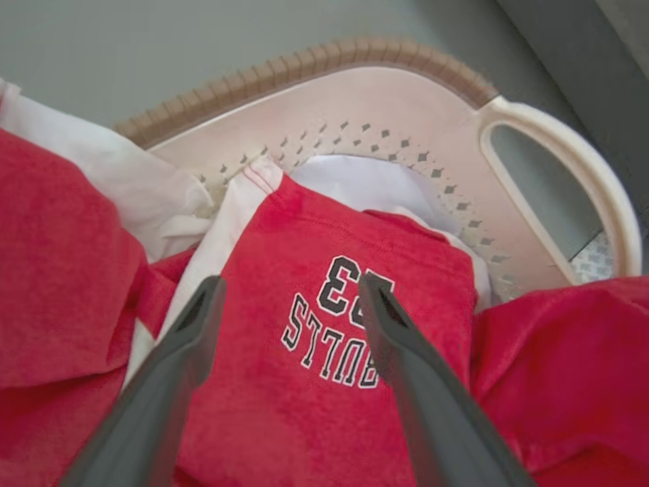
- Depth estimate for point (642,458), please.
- Close to 119 mm.
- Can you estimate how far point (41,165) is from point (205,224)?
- approx 84 mm
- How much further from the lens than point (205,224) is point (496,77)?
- Roughly 191 mm.
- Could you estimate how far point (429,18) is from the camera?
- It's roughly 358 mm from the lens.
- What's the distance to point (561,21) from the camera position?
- Close to 308 mm.
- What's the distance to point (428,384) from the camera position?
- Looks like 71 mm.
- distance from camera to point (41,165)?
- Estimated at 92 mm.
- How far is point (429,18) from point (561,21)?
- My estimate is 117 mm.
